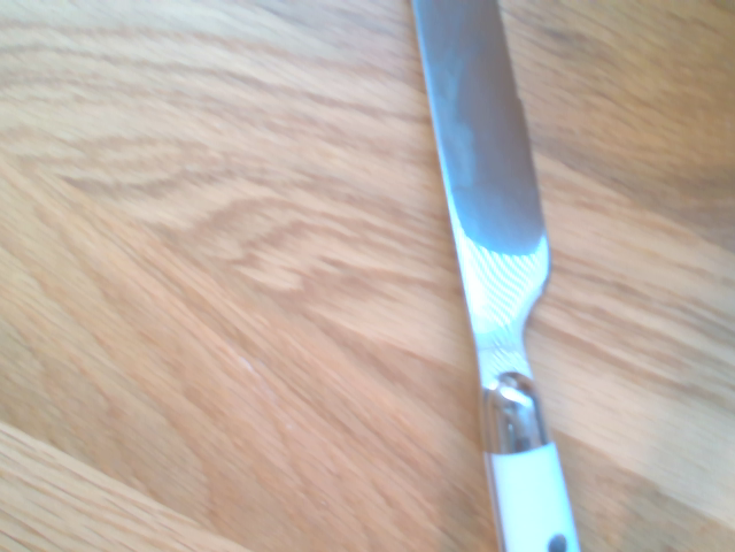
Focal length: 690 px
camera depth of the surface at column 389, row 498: 147 mm
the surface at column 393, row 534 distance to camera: 147 mm
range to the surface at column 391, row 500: 147 mm
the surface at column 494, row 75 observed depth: 140 mm
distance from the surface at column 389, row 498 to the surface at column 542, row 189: 72 mm
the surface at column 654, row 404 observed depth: 145 mm
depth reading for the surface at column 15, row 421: 148 mm
